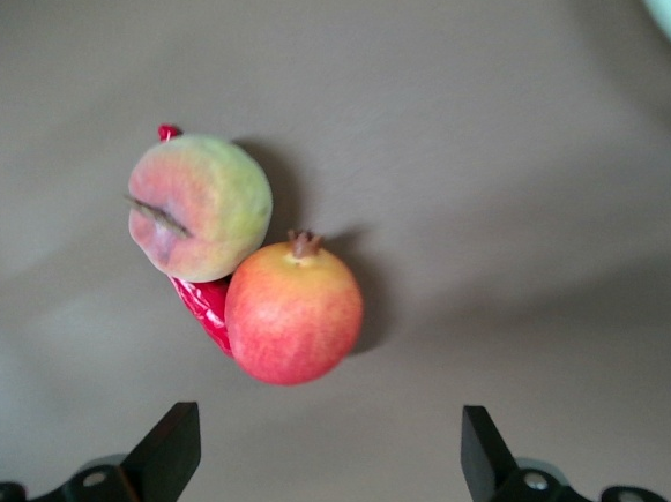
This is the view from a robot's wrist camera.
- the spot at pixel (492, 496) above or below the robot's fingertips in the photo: below
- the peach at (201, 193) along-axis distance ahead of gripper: 69 mm
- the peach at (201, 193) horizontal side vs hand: left
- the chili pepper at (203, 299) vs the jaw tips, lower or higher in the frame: higher
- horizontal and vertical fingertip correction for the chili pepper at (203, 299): left 83 mm; up 20 mm
